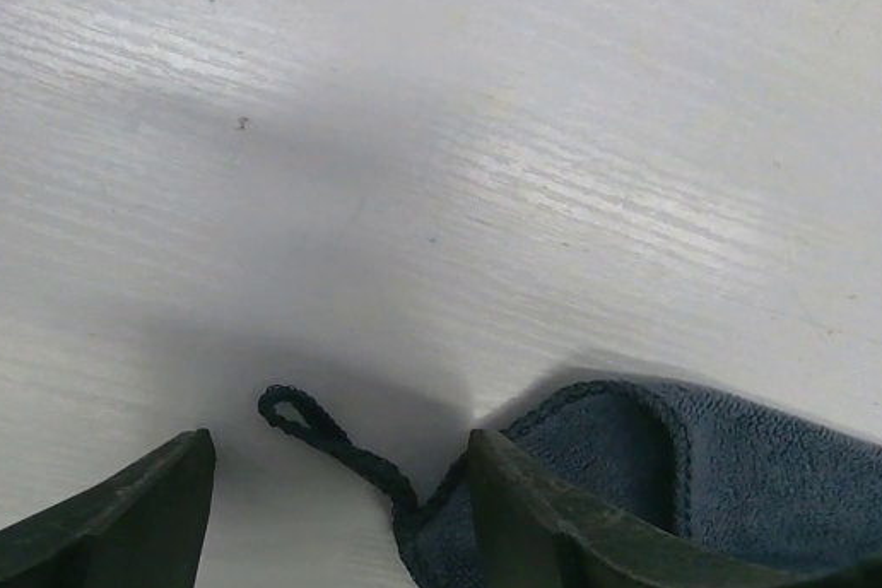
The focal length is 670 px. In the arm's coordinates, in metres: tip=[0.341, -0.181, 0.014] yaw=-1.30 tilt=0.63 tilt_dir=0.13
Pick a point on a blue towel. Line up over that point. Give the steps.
Blue towel: at (742, 479)
Where the gripper would land: (338, 440)
Error right in the picture ~ 0.101 m
Error up in the picture ~ -0.016 m
Picture right, in the arm's axes = (cos(yaw), sin(yaw)) = (cos(-1.30), sin(-1.30)) = (0.267, -0.964)
Picture up, in the arm's axes = (-sin(yaw), cos(yaw)) = (0.964, 0.267)
Move = error right * picture right + error up * picture up = 0.101 * (0.267, -0.964) + (-0.016) * (0.964, 0.267) = (0.012, -0.102) m
Goal = tip + move = (0.341, -0.181) + (0.012, -0.102) = (0.353, -0.283) m
Distance to move = sqrt(0.012**2 + (-0.102)**2) = 0.103 m
Lined up before the move (within 0.02 m)? 0.103 >= 0.02, so no
